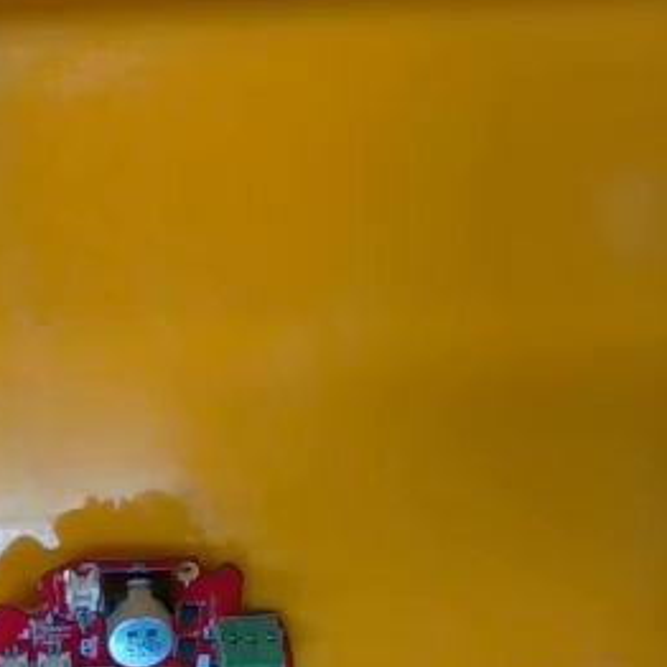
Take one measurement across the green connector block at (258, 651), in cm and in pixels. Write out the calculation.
Actual size ≈ 1.7 cm
Endpoints: (217, 651), (283, 651)
Apparent size = 283 − 217 = 66 px
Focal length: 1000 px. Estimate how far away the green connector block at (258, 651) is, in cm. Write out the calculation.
Distance from the camera = focal length × actual size ÷ apparent size = 1000 × 1.7 ÷ 66 = 25.8 cm
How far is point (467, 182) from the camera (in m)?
0.222
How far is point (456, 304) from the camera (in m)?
0.233
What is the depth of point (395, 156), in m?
0.220
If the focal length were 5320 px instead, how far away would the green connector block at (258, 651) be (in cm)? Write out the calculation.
Distance from the camera = focal length × actual size ÷ apparent size = 5320 × 1.7 ÷ 66 = 137.0 cm
